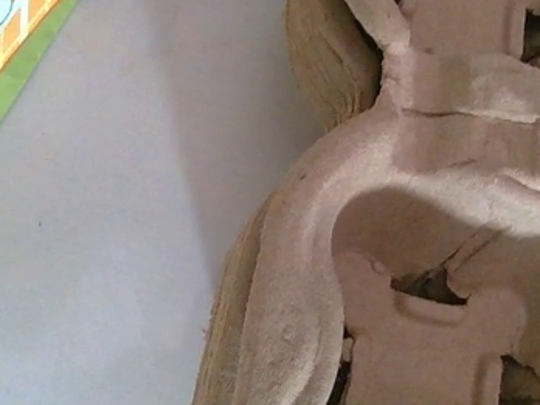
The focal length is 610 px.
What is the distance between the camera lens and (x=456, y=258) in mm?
144

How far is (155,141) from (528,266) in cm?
11.6

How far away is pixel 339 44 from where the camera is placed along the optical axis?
139mm

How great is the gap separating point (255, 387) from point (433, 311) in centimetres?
6.8

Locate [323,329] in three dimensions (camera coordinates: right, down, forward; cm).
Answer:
(0.9, 2.2, 10.5)

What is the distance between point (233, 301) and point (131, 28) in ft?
0.39

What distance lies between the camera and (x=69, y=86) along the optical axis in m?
0.20

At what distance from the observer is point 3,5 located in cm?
16.8

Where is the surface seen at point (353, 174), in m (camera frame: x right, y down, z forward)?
(0.016, -0.005, 0.116)

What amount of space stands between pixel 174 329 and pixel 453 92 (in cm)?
10.6

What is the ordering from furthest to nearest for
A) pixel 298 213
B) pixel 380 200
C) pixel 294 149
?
pixel 294 149, pixel 380 200, pixel 298 213

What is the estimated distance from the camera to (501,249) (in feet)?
0.46

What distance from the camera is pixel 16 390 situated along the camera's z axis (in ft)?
0.55

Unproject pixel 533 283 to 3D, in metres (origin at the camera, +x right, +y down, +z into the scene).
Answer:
(0.067, 0.021, 0.149)

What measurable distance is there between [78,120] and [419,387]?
12.6cm

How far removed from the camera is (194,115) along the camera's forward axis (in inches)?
7.88

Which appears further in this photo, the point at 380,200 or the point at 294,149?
the point at 294,149

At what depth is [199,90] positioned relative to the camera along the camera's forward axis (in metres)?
0.20

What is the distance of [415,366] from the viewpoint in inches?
5.86

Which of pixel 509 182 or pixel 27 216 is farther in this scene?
pixel 27 216

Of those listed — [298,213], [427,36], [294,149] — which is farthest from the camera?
[294,149]

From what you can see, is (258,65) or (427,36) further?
(258,65)

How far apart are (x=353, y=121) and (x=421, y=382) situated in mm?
71
